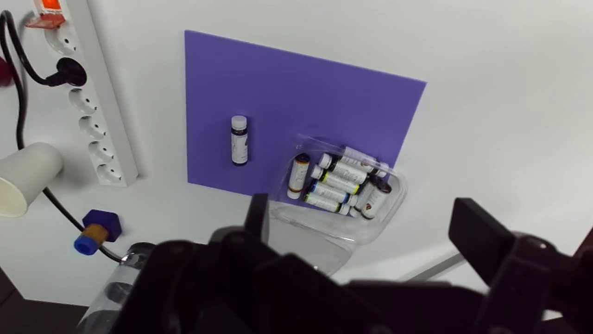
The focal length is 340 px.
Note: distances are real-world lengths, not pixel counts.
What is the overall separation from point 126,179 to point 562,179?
69.2cm

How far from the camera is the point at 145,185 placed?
2.008 ft

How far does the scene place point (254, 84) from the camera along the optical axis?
0.479 meters

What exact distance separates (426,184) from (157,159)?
448 mm

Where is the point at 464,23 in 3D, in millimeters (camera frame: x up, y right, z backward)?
(174, 200, -409)

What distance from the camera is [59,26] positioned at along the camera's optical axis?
0.431 meters

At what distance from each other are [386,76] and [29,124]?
22.53 inches

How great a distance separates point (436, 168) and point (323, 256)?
27.4cm

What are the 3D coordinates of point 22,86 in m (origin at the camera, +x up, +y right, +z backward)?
(0.125, -0.423, -0.521)

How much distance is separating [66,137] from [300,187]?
401 millimetres

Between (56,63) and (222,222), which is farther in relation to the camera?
(222,222)

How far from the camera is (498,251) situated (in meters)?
0.125

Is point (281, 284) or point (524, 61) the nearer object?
point (281, 284)

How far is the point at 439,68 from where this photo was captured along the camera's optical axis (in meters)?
0.442

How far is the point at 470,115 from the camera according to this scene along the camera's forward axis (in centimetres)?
47.5

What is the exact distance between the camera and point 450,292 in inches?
3.70

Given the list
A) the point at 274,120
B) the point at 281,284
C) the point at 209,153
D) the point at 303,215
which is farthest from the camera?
the point at 303,215

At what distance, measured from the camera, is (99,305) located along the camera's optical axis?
0.593 m

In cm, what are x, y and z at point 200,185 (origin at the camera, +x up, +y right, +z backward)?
(-3.0, -17.3, -60.0)

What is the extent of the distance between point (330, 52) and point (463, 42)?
165 millimetres

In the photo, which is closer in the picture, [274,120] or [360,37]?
[360,37]

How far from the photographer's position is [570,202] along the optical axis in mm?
543

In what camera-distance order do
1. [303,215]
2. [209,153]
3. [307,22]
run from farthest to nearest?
1. [303,215]
2. [209,153]
3. [307,22]
